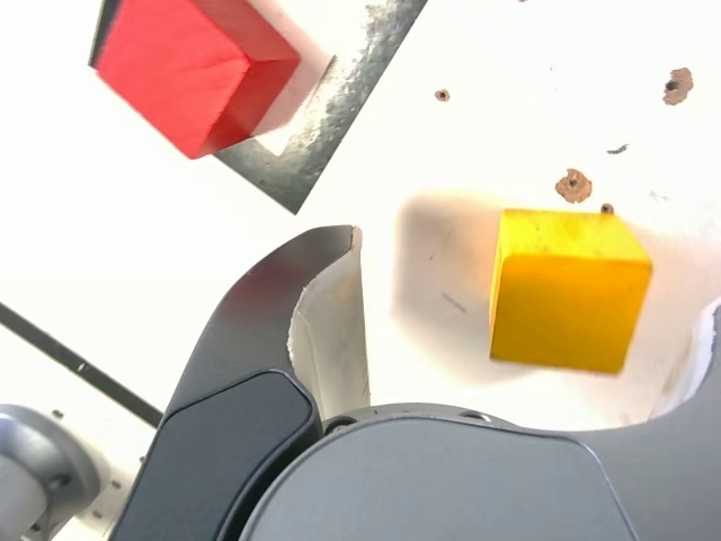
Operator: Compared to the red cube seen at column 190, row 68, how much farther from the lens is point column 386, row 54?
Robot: about 0.9 inches
